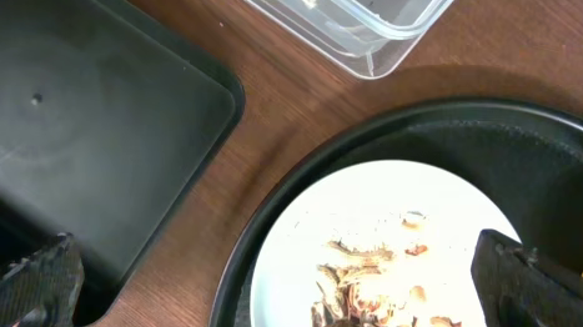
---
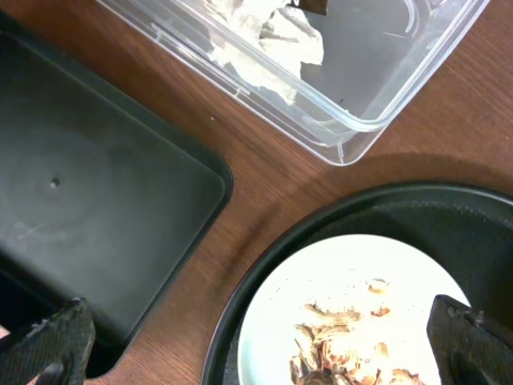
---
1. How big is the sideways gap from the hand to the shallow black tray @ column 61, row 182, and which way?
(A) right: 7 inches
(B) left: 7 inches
(B) left: 7 inches
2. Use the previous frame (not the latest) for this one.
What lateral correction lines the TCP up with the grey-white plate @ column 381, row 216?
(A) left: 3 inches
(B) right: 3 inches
(B) right: 3 inches
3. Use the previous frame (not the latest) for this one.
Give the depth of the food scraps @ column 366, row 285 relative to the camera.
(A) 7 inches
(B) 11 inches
(B) 11 inches
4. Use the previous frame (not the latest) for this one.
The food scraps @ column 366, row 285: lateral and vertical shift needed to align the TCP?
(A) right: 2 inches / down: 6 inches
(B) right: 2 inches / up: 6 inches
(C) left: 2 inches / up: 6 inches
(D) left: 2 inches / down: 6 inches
(A) right: 2 inches / down: 6 inches
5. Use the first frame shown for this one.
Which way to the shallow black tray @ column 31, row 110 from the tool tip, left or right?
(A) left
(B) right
(A) left
